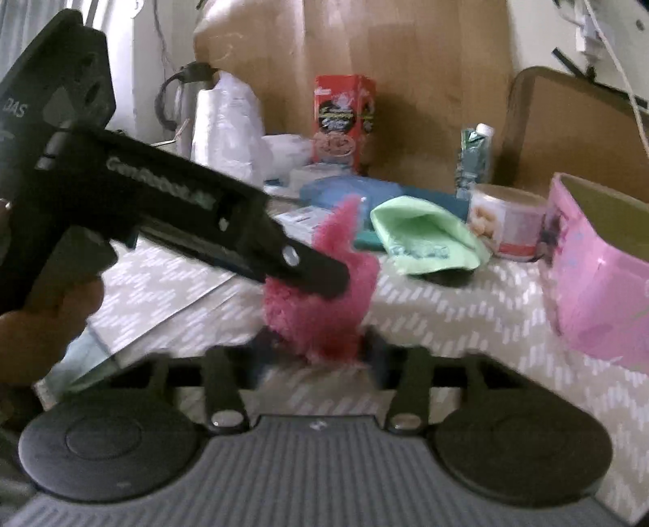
Prompt: Between pixel 460,65 and pixel 553,124, what's the distance?
Options: 19 centimeters | 30 centimeters | 12 centimeters
Response: 19 centimeters

Prompt: distance camera pixel 175,269
Options: 34 centimeters | 23 centimeters | 51 centimeters | 76 centimeters
Response: 23 centimeters

Prompt: What distance separates pixel 336,15 from the camera?
Options: 23 centimeters | 45 centimeters
Response: 45 centimeters

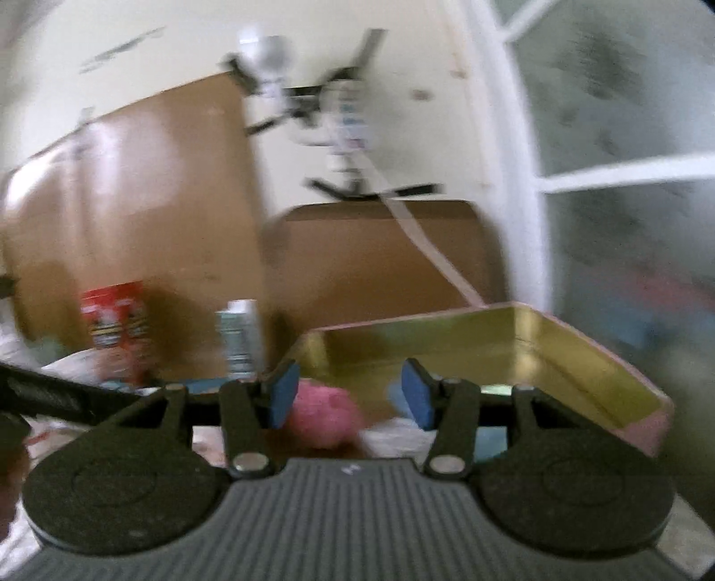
Prompt: Between pixel 529,347 and pixel 349,507, what's the distance?
Options: 43 centimeters | 65 centimeters
Response: 43 centimeters

Prompt: distance camera pixel 211,84
Options: 175 centimeters | 48 centimeters | 91 centimeters
Response: 48 centimeters

Prompt: What distance separates pixel 349,507 from the camera?
Options: 2 centimeters | 5 centimeters
Response: 5 centimeters

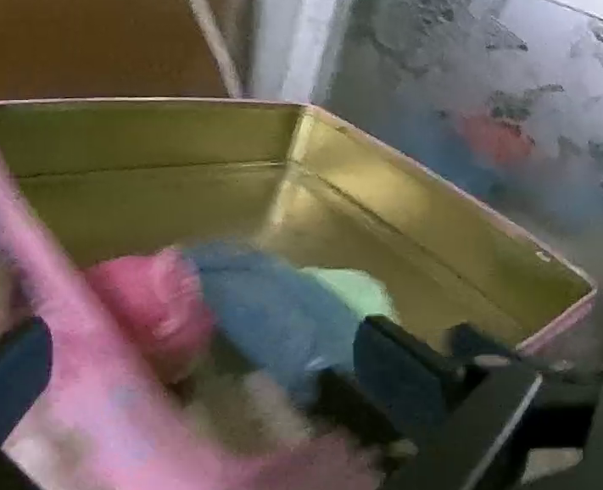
Prompt: Between pixel 198,353 and pixel 20,300, what's the distance?
Options: 9 centimeters | 5 centimeters
Response: 9 centimeters

Prompt: distance camera pixel 187,462
Options: 32 centimeters | 10 centimeters | 18 centimeters
Response: 18 centimeters

Prompt: What distance separates pixel 226,327 from the camera?
Options: 147 centimeters | 30 centimeters | 50 centimeters | 86 centimeters
Response: 30 centimeters

